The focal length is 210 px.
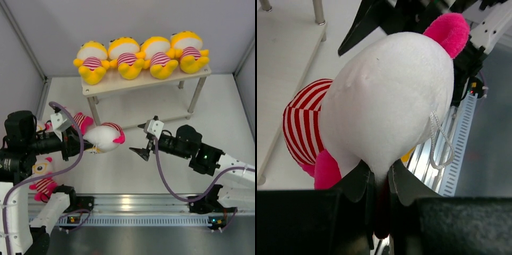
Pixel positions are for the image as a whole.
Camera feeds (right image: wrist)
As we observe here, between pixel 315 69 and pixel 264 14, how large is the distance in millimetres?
213

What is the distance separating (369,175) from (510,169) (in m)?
0.591

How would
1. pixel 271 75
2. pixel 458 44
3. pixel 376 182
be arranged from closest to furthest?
pixel 376 182, pixel 458 44, pixel 271 75

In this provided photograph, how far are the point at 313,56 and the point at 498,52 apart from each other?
645 millimetres

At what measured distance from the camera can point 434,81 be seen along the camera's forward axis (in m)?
0.114

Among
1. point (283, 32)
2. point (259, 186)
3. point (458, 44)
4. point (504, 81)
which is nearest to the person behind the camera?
point (458, 44)

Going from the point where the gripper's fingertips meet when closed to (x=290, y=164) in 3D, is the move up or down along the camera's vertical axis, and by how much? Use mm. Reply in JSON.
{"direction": "down", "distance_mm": 69}

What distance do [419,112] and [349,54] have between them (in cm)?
59.6

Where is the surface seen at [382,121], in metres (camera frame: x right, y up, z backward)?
(-0.001, 0.003, -0.102)

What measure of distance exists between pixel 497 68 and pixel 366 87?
29.77 inches

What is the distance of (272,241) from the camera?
0.097ft

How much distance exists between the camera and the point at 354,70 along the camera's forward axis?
111mm

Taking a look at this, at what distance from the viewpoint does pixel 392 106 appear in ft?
0.340

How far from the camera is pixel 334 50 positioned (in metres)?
0.646

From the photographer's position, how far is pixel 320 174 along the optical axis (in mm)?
137

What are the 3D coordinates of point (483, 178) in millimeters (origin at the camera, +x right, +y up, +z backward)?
(257, -132, -541)

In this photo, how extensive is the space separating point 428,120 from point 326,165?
7.0cm

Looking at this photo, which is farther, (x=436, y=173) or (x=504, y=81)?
(x=504, y=81)

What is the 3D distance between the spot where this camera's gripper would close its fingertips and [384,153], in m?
0.045

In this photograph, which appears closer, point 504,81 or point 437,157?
point 437,157

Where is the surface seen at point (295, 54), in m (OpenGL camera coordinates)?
(-0.236, 0.192, -0.542)

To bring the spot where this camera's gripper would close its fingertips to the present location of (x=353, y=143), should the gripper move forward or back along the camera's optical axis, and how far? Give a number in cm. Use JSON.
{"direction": "back", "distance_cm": 4.0}

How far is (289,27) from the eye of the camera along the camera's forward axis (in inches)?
22.75

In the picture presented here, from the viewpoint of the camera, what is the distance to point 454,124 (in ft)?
1.948

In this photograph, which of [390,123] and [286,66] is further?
[286,66]

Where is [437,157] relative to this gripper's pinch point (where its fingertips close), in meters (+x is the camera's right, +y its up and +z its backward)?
(0.142, -0.058, -0.397)

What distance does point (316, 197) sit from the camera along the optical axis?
34 millimetres
